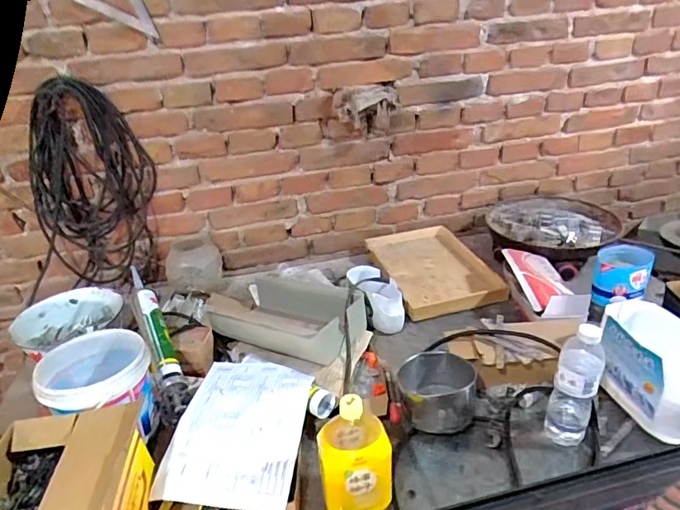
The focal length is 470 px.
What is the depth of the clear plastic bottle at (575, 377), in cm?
74.0
